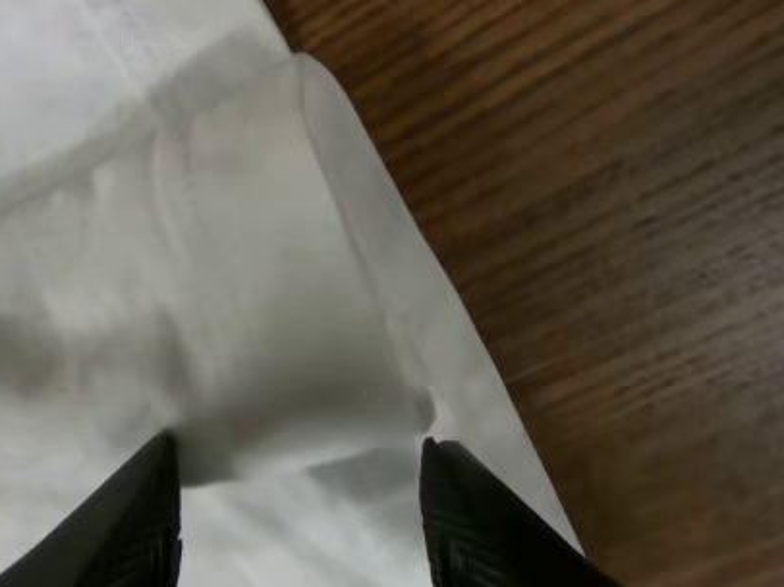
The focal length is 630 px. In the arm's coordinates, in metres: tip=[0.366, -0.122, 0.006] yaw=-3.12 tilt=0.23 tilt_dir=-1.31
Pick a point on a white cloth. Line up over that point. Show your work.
White cloth: pixel (64, 242)
Going straight down, the gripper lands at: (318, 419)
Gap right in the image ≈ -0.044 m
Gap up in the image ≈ 0.030 m
Image right, in the arm's axes = (cos(yaw), sin(yaw)) = (cos(-3.12), sin(-3.12)) = (-1.000, -0.022)
Image up, in the arm's axes = (-sin(yaw), cos(yaw)) = (0.022, -1.000)
Move = gap right × image right + gap up × image up = -0.044 × (-1.000, -0.022) + 0.030 × (0.022, -1.000) = (0.045, -0.029) m
New position = tip + move = (0.366, -0.122) + (0.045, -0.029) = (0.411, -0.151) m
Distance to move = √(0.045² + (-0.029)²) = 0.054 m
Lined up already (within 0.02 m)? 0.054 ≥ 0.02, so no
